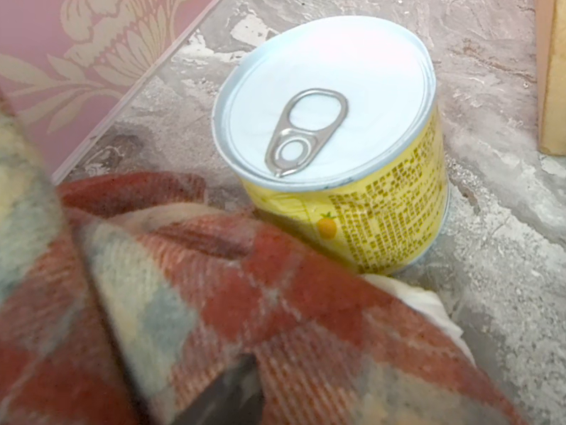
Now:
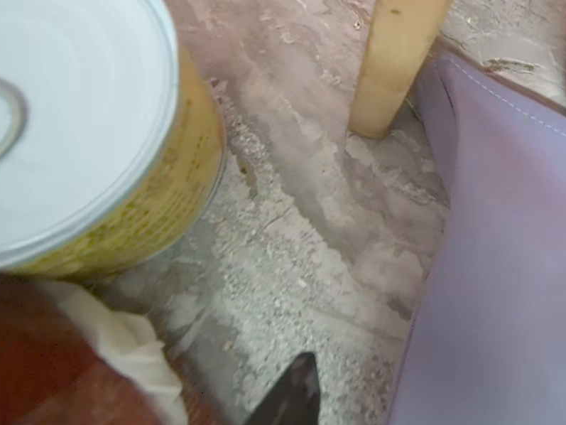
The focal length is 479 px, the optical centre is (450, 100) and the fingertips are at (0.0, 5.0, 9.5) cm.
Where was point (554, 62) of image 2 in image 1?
out of view
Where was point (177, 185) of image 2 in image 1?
[433, 167]
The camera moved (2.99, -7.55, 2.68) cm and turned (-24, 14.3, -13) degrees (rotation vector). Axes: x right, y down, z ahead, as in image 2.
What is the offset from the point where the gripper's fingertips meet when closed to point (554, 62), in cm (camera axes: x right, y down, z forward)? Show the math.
Same point in image 1: out of view, so can't triangulate
Depth ≈ 21.8 cm
Right of the camera = (x - centre x) * depth / focal length = (554 - 450) * 21.8 / 479 = 4.7 cm
Down from the camera = (y - centre y) * depth / focal length = (62 - 100) * 21.8 / 479 = -1.7 cm
From the fingertips = (right, down, depth) - fingertips = (4.7, -1.7, 21.8) - (0.0, 5.0, 9.5) = (4.7, -6.7, 12.3) cm
Would closing now pinch that exact spot? no
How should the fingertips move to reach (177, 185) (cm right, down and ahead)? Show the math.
Same point in image 1: (433, 167)
Lens distortion: small
With the camera's turn undone = (433, 167) rotated by (24, -14.3, 13) degrees = (314, -59)
Disparity in y = -59 - 185 = -244 px
Pixels from centre = -59 - 100 = -159 px
Depth = (focal length * move down - pixels from centre * move ahead) / disparity = (479 * (-7.55) - (-159) * 2.68) / (-244) = (-3616.45 - (-426.12)) / (-244) = -3190.33 / (-244) = 13.1 cm
Right of the camera = (x - centre x) * depth / focal length = (177 - 450) * 13.1 / 479 = -7.5 cm
Down from the camera = (y - centre y) * depth / focal length = (185 - 100) * 13.1 / 479 = 2.3 cm
From the fingertips = (right, down, depth) - fingertips = (-7.5, 2.3, 13.1) - (0.0, 5.0, 9.5) = (-7.5, -2.7, 3.6) cm
Would closing now pinch that exact spot? no
